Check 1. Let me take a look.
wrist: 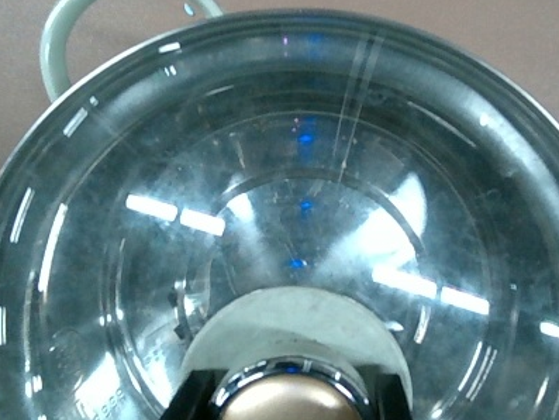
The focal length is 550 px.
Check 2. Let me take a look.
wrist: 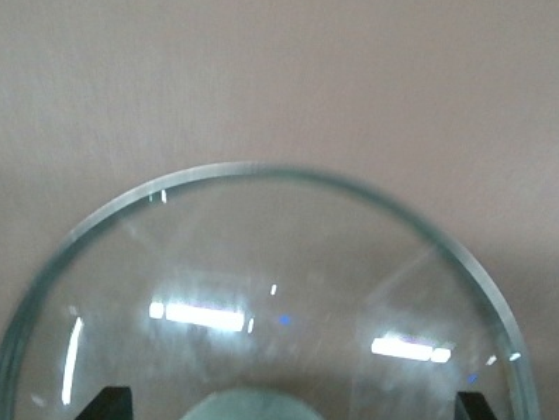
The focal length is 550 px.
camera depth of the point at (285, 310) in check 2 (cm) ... 24.6
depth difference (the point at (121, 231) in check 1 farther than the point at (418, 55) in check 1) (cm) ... 3.3
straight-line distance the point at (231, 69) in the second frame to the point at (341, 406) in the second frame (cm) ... 15.9
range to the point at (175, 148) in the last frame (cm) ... 25.0
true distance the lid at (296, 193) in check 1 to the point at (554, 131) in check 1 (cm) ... 9.1
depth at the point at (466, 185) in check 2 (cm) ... 24.0
